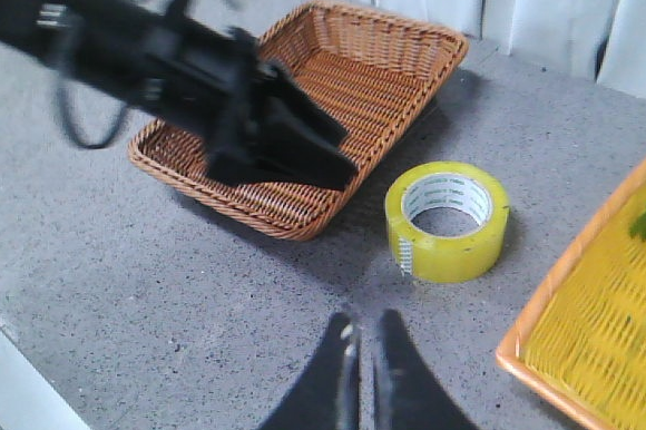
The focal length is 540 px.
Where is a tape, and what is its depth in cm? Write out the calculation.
Location: (448, 248)
Edges: (387, 221), (508, 221)
Size in pixels = 508 - 387 = 121 px
Real size ≈ 10.7 cm
Depth = focal length · real size / size in pixels = 540 · 10.7 / 121 = 47.8 cm
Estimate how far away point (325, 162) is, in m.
0.345
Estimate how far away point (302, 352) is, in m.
0.464
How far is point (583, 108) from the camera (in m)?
0.631
